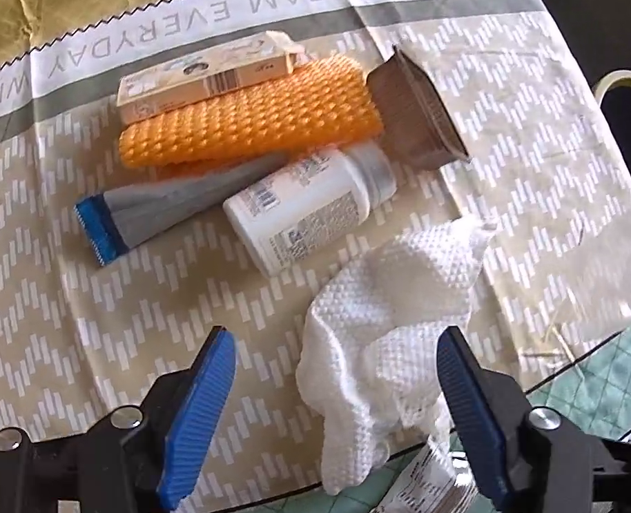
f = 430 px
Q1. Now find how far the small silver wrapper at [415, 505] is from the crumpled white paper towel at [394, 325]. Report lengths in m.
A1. About 0.102 m apart.

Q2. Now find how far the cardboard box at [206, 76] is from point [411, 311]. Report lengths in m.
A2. About 0.167 m apart.

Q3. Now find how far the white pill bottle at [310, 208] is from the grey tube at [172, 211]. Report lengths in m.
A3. About 0.080 m apart.

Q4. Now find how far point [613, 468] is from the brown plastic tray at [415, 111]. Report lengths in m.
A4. About 0.181 m apart.

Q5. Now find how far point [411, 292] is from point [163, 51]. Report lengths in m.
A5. About 0.226 m apart.

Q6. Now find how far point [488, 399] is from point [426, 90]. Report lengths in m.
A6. About 0.169 m apart.

